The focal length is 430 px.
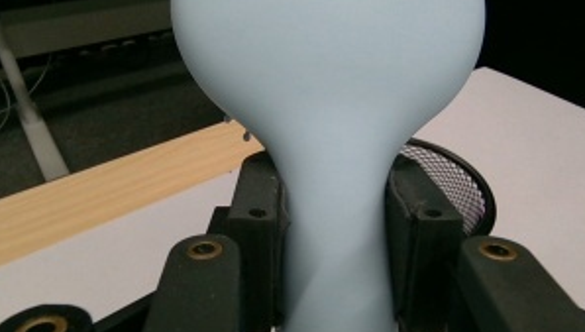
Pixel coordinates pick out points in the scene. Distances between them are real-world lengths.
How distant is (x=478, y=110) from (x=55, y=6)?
4.682 feet

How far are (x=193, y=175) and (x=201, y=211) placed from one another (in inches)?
2.90

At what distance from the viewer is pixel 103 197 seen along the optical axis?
1.218 ft

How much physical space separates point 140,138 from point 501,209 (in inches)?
53.56

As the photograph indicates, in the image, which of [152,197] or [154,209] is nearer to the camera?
[154,209]

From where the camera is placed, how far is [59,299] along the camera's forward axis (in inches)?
10.54

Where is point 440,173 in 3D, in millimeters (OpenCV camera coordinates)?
(85, 5, 244)

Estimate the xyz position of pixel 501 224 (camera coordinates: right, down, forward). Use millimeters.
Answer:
(168, 47, 336)

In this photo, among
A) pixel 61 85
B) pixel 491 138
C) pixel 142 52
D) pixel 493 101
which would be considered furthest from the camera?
pixel 142 52

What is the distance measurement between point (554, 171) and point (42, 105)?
1743mm

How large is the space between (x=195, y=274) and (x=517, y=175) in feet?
1.278

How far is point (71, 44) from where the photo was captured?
4.858ft

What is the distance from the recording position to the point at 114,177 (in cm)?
39.4

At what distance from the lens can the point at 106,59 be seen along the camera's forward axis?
1.954 meters

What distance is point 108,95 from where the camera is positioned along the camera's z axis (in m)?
1.718

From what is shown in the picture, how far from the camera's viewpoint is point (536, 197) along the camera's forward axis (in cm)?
36.4

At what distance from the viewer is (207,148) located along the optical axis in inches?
17.09

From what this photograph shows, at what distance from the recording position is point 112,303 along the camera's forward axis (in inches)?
10.49

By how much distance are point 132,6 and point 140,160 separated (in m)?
1.312

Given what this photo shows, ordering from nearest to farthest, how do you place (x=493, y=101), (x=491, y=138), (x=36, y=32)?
(x=491, y=138) < (x=493, y=101) < (x=36, y=32)

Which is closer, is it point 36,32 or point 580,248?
point 580,248

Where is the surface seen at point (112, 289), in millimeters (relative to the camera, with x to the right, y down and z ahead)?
(-117, 81, 274)

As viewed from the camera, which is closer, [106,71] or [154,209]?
[154,209]
